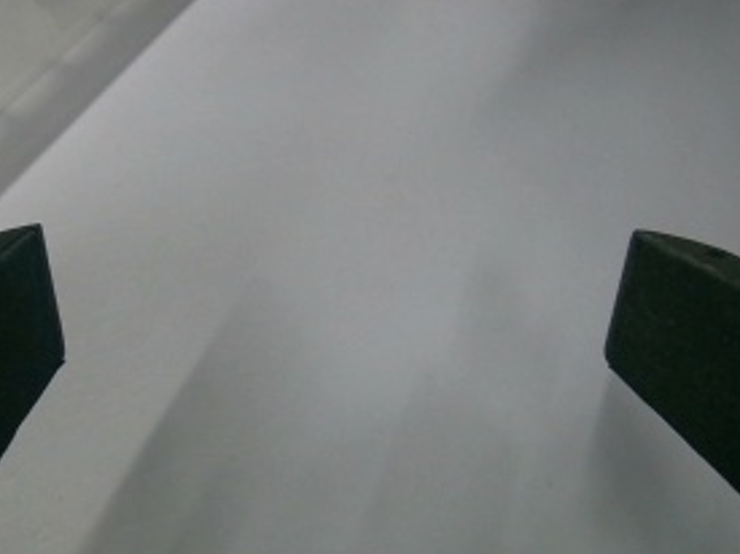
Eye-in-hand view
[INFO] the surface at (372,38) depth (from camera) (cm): 19
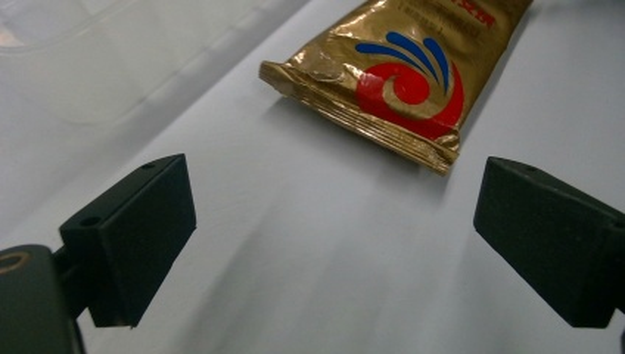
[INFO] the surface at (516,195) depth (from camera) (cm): 8
